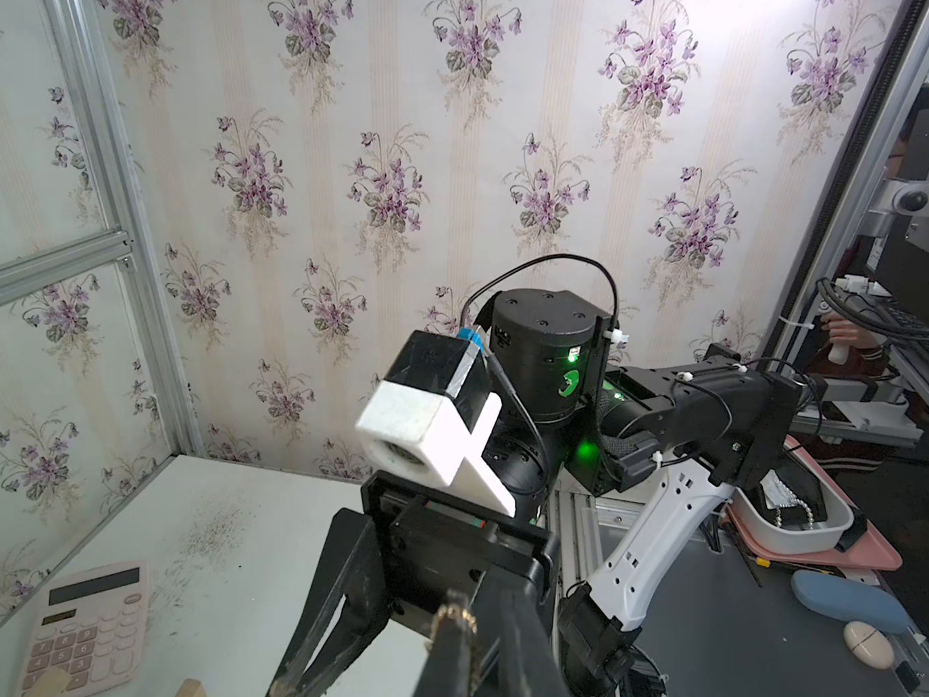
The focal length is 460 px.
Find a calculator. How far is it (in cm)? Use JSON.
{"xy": [92, 609], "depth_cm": 58.8}
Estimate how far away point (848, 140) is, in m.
0.583
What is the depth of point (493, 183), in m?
0.660
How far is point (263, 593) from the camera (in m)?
0.658
